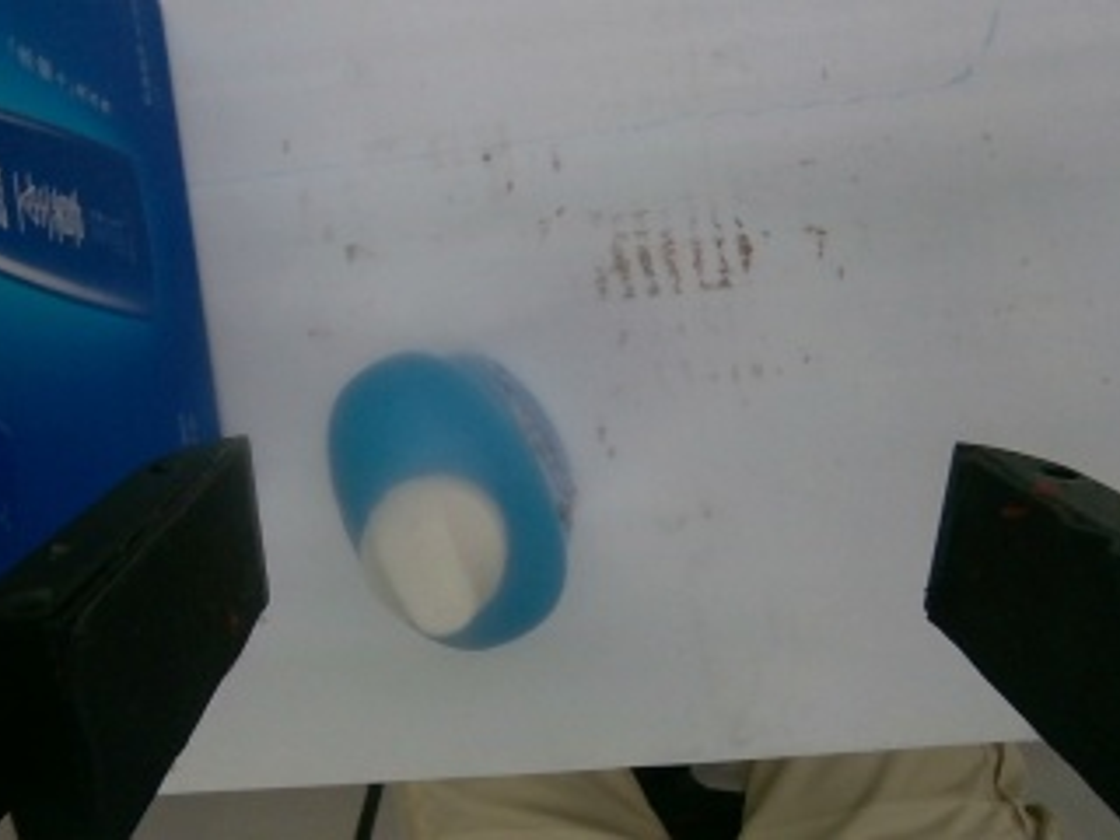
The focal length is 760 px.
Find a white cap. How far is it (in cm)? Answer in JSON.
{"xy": [432, 551], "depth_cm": 16.1}
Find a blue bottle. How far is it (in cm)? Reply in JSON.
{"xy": [453, 488], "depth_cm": 17.2}
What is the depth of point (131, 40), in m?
0.32
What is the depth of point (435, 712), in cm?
36.7
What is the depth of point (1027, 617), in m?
0.08
